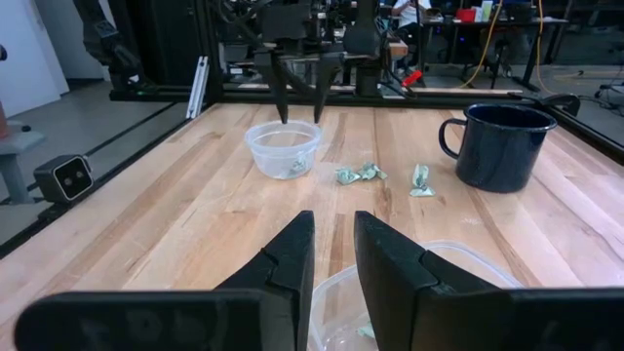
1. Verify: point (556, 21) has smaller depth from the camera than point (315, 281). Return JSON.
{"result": false}
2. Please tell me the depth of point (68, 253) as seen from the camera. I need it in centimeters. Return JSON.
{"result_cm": 32.6}
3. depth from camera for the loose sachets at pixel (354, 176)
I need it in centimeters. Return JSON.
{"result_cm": 44.3}
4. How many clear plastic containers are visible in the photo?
Two containers
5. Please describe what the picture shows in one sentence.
The picture shows black gripper fingers in the foreground above a wooden table holding clear plastic containers, small pale green wrapped items and a dark mug, with another robotic gripper at the far side.
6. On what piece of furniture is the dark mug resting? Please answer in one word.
Table
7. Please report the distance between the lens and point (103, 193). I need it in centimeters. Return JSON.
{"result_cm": 42.5}
